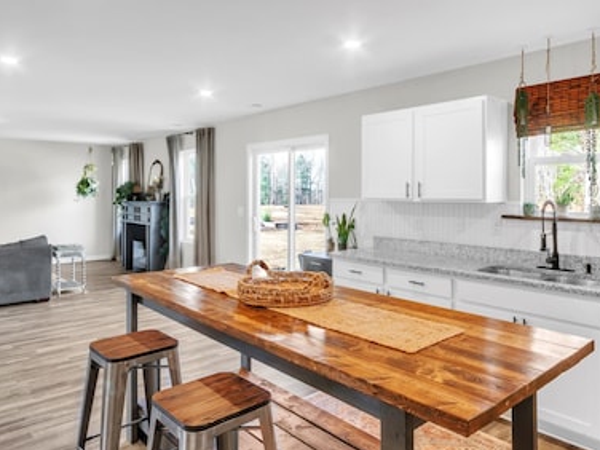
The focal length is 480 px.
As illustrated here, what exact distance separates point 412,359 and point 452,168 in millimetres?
2408

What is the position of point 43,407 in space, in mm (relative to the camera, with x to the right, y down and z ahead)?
(-1684, 1193, 3410)

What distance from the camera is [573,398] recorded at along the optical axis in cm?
269

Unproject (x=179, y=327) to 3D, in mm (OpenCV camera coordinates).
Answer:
(-1209, 1026, 5077)

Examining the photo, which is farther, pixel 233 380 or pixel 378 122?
pixel 378 122

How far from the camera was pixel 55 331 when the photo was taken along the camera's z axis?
5.15m

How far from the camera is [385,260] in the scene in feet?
12.1

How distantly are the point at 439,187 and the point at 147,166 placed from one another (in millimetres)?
6932

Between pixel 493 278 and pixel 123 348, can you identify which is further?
pixel 493 278

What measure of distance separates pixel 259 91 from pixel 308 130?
807 millimetres

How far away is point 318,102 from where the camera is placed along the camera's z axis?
5201 mm

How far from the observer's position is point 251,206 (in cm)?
635

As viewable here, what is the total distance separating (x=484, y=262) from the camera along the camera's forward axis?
143 inches

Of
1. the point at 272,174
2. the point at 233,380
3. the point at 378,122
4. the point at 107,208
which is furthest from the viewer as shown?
the point at 107,208

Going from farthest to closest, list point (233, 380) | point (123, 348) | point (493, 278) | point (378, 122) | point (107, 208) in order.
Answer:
point (107, 208)
point (378, 122)
point (493, 278)
point (123, 348)
point (233, 380)

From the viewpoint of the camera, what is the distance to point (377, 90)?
14.8 ft

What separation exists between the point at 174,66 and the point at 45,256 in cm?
372

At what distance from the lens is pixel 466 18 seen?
2679 millimetres

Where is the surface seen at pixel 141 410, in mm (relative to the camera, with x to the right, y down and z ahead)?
(-911, 1065, 2954)

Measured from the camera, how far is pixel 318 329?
1.70 metres

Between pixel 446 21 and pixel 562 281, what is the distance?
180 cm

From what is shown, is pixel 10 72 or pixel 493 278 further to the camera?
pixel 10 72

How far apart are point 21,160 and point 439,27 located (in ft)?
29.2
